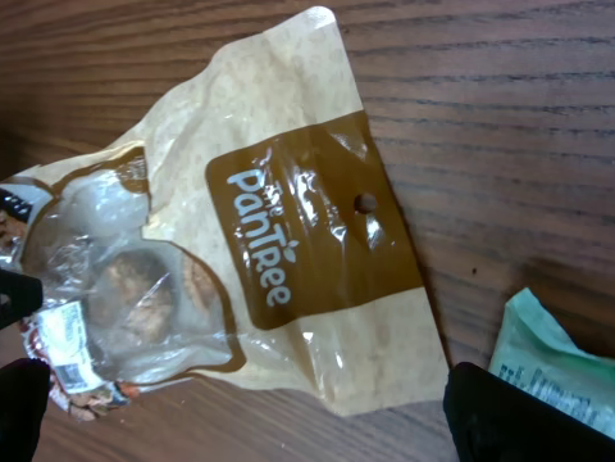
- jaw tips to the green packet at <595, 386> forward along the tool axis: 15 millimetres.
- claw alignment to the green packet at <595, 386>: Right 96 millimetres / down 16 millimetres.
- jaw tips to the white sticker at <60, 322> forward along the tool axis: 110 millimetres.
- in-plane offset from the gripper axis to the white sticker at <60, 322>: Left 102 millimetres / down 68 millimetres.
